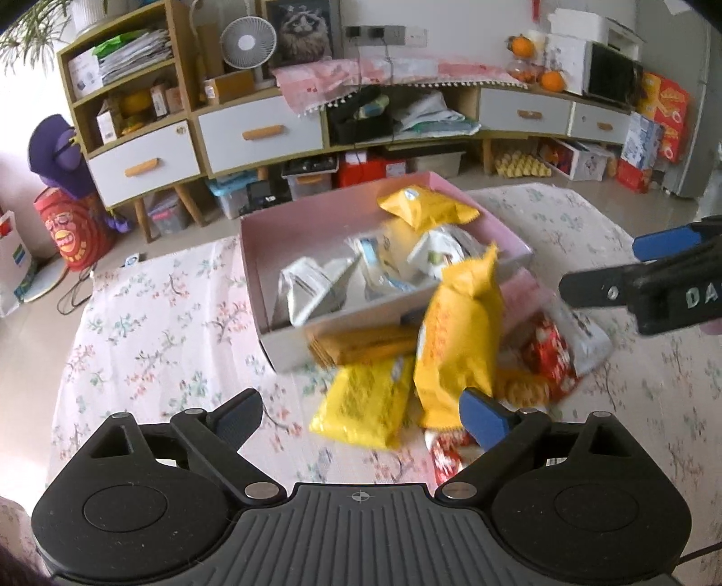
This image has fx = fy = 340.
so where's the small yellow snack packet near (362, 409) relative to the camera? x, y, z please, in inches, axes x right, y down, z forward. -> [0.0, 2.6, 8.5]
